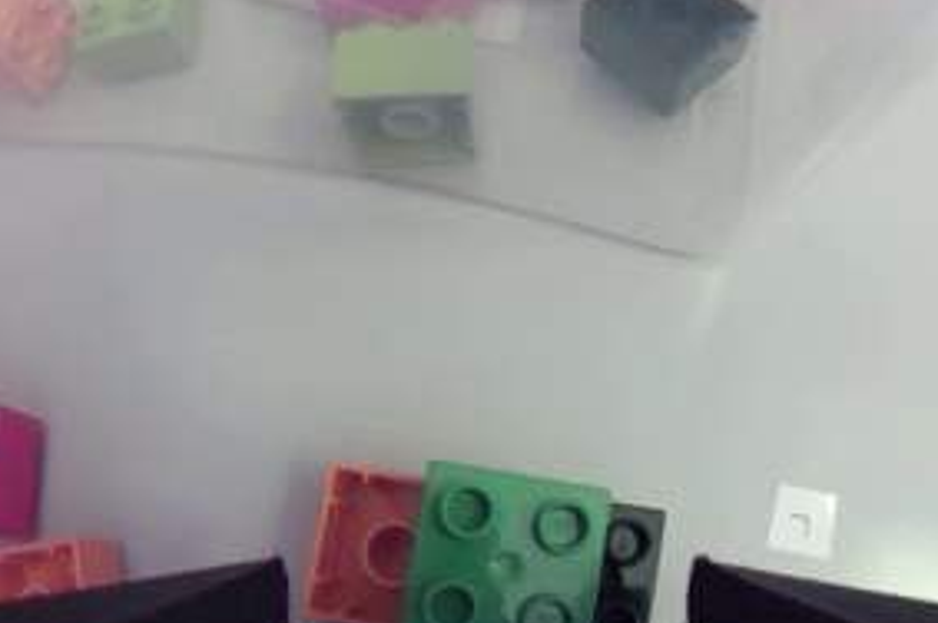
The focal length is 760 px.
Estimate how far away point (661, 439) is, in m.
0.17
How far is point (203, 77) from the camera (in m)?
0.14
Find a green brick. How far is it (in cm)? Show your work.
Location: (512, 561)
Edges: (413, 552), (597, 581)
Apparent size = √((597 - 413)² + (581 - 552)²) = 186 px
Real size ≈ 3.1 cm
Distance from the camera = focal length × real size / apparent size = 760 × 3.1 / 186 = 12.7 cm
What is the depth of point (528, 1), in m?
0.09
